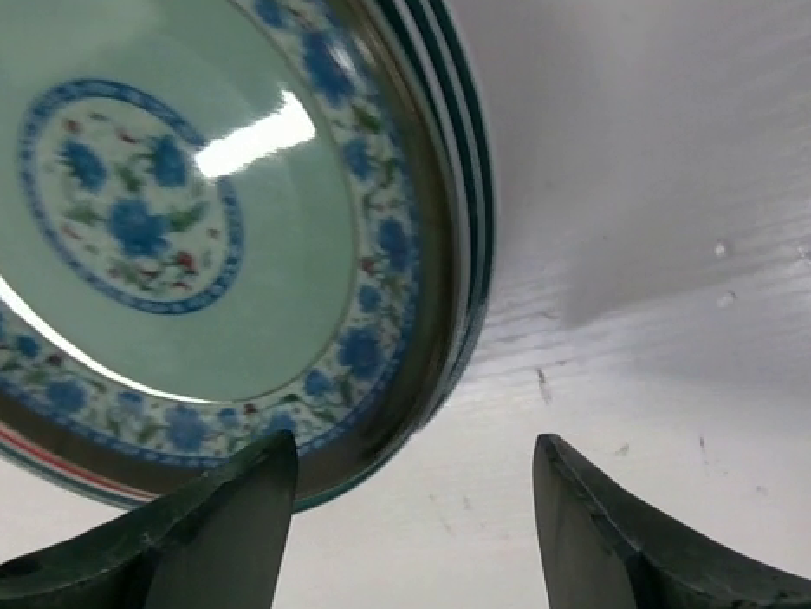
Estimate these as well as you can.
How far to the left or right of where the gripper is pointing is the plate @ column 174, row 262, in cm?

left by 5.8 cm

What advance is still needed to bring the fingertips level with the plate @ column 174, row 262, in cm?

4.1 cm

